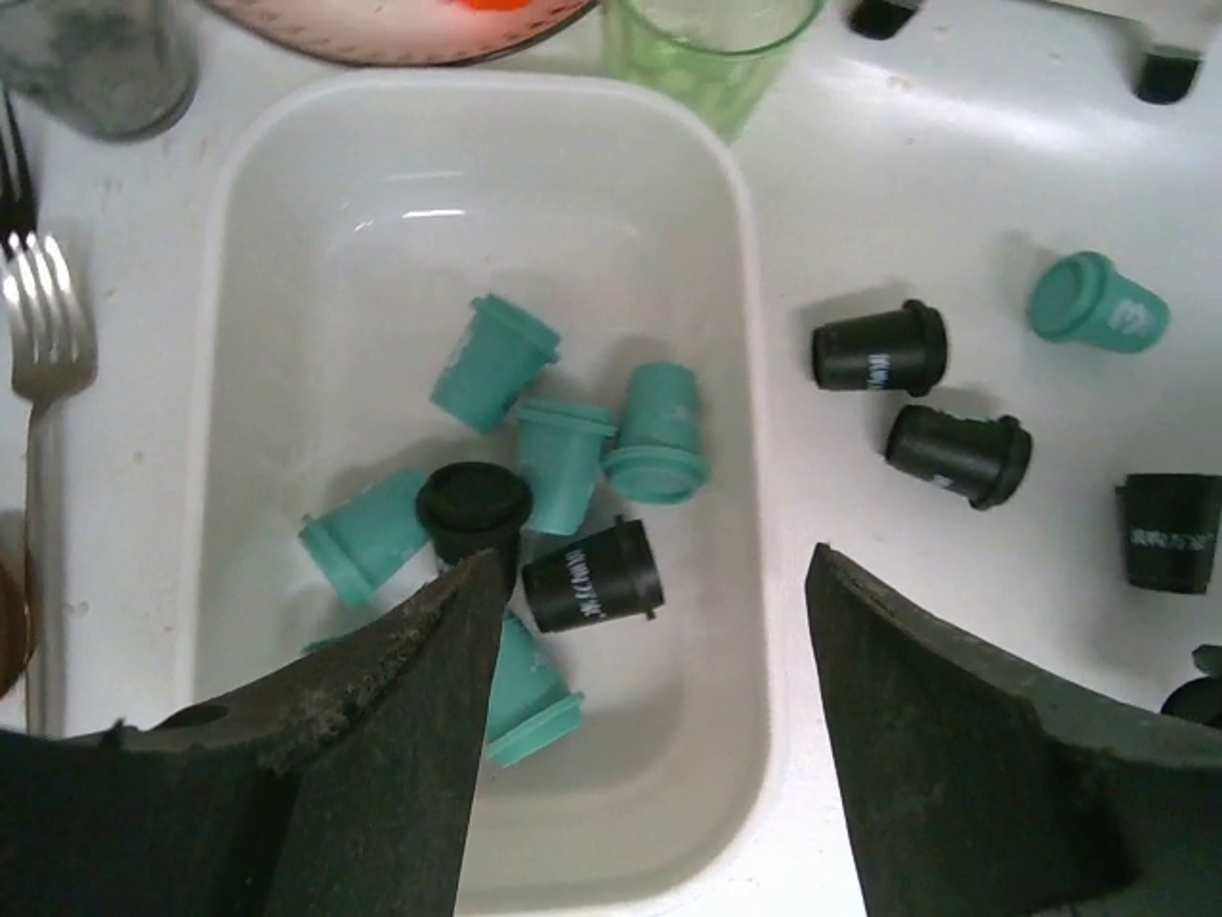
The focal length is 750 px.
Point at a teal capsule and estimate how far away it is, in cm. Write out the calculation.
Location: (1098, 304)
Endpoints: (1093, 344), (1108, 258)
Apparent size = sqrt((1108 - 1093)^2 + (344 - 258)^2) = 87 px
Real size ≈ 3.2 cm
Distance = focal length * real size / apparent size = 750 * 3.2 / 87 = 27.6 cm
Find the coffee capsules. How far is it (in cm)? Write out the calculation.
Location: (493, 362)
Endpoints: (459, 419), (526, 312)
Apparent size = sqrt((526 - 459)^2 + (419 - 312)^2) = 126 px
Real size ≈ 4.2 cm
Distance = focal length * real size / apparent size = 750 * 4.2 / 126 = 25.0 cm
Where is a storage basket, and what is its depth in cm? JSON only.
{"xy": [749, 383], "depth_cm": 22.3}
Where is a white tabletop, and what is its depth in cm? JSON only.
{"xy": [955, 172], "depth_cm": 31.2}
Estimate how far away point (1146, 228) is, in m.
0.32
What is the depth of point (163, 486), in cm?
26.0
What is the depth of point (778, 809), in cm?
26.4
